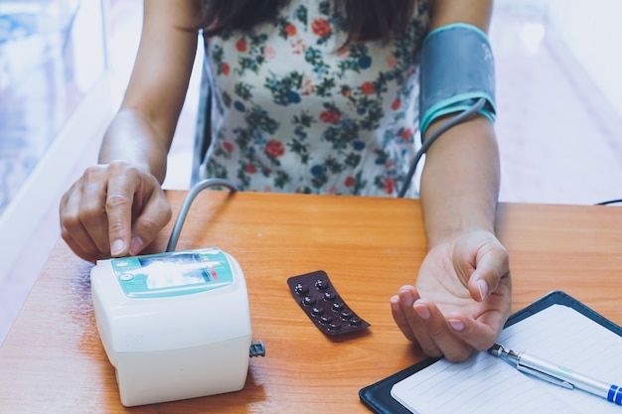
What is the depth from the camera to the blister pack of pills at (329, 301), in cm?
73.9
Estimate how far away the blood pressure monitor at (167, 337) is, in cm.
60.0
